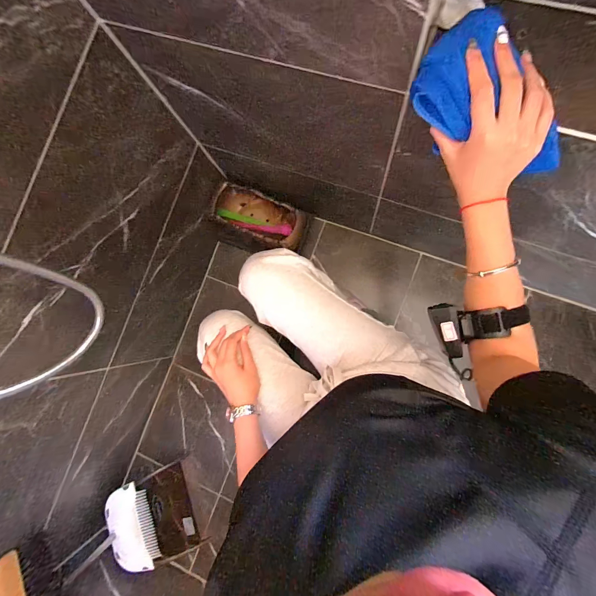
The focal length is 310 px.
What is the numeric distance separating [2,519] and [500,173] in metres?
1.012

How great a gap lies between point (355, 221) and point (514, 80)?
1.984 ft

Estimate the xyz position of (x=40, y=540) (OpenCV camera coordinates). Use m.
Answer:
(-0.586, 0.551, 0.705)

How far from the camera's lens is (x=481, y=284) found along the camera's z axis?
0.384 metres

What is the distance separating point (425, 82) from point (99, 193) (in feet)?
1.747

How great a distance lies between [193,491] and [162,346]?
17.79 inches

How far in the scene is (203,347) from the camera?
22.92 inches

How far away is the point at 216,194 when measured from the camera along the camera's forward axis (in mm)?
845

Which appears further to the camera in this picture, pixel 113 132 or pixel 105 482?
pixel 105 482

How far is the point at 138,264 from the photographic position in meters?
0.692

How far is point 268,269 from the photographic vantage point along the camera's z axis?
56.2cm

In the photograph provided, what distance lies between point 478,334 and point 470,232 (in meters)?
0.125

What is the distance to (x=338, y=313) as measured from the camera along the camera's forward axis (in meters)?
0.577

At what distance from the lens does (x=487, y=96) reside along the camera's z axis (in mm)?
300

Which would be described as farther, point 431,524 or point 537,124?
point 537,124

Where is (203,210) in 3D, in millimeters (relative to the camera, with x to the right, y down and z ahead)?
(-255, -237, 841)

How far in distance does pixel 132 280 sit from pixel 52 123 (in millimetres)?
323

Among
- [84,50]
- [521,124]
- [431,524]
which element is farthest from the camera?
[84,50]

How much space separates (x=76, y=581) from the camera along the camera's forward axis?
79.6 cm

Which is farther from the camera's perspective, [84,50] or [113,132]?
[113,132]

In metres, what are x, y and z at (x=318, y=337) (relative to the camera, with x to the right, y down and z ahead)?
(0.039, 0.075, 0.589)

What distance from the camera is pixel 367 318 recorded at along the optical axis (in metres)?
0.565

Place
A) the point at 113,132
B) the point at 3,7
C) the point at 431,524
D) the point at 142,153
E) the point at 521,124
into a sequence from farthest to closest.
the point at 142,153 → the point at 113,132 → the point at 3,7 → the point at 521,124 → the point at 431,524
